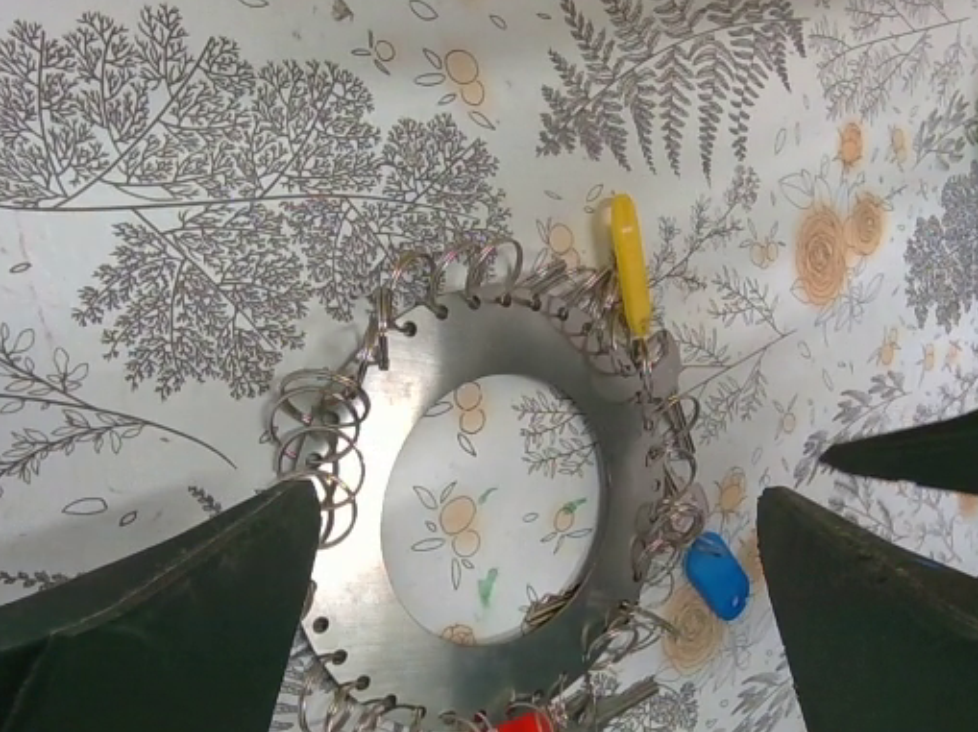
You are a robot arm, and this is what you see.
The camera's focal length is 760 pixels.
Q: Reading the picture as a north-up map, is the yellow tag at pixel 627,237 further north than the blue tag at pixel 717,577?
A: Yes
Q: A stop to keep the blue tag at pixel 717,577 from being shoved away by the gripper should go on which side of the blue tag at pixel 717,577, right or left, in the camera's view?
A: Right
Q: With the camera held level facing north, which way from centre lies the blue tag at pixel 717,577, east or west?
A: East
